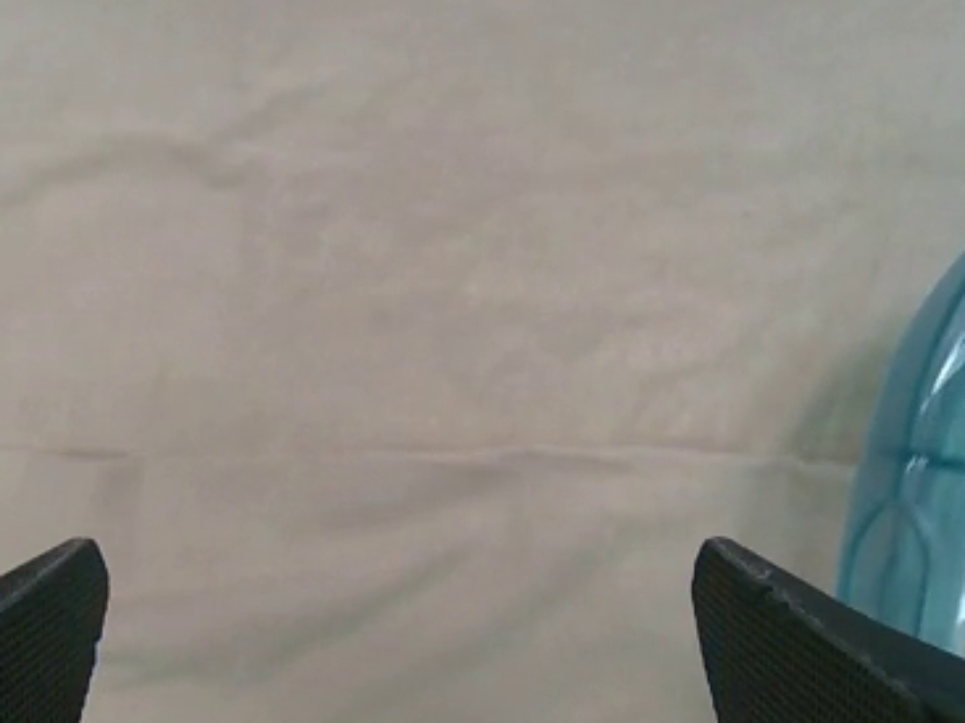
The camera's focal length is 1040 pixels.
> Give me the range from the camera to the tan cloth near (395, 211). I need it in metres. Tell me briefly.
Around 0.290 m.
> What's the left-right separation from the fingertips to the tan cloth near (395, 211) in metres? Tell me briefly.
Should be 0.002 m to the left.
